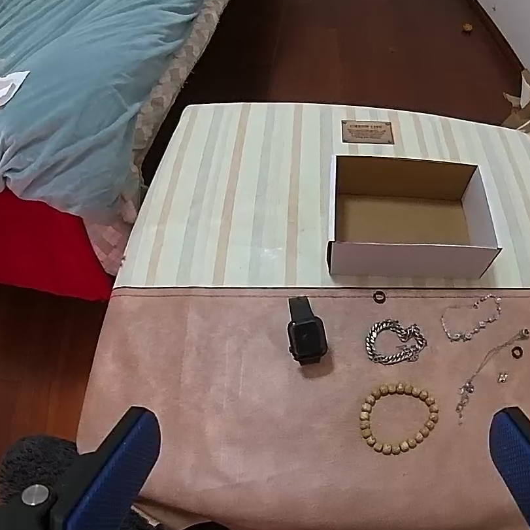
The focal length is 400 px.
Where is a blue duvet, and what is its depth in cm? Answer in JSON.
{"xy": [26, 78], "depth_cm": 39.9}
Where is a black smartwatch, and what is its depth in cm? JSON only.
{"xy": [305, 336], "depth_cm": 37.2}
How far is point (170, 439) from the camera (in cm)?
37.0
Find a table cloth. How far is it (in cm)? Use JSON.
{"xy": [255, 438], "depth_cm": 37.4}
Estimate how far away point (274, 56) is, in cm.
136.9
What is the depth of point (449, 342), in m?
0.418
